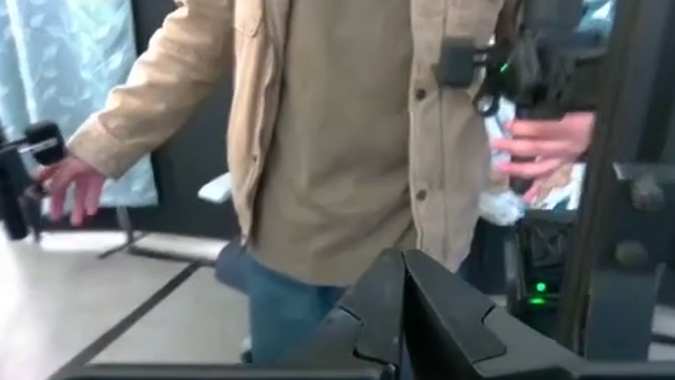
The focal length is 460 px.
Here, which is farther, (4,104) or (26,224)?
(4,104)

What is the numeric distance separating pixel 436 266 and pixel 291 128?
501 mm

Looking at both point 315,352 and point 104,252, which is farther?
point 104,252

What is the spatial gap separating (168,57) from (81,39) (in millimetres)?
1695

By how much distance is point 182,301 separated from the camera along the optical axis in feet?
6.82

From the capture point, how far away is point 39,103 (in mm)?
2089

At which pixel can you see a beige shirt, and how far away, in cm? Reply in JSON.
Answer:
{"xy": [329, 87], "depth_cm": 54.1}

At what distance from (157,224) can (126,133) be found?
6.675 ft

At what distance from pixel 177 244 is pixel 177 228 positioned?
86 mm

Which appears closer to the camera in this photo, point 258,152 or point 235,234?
point 258,152

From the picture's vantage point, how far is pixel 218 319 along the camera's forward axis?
194.6 centimetres

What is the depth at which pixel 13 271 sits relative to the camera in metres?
2.37

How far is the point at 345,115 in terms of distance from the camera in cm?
55.0

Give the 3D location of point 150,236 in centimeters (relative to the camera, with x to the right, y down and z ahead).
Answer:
(-103.0, 26.0, 259.6)

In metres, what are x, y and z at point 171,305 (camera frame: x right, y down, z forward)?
(-0.726, 0.507, 2.060)

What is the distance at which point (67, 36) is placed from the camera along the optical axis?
200.8 centimetres

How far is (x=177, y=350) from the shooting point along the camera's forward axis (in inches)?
69.84

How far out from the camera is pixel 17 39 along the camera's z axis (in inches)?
78.63
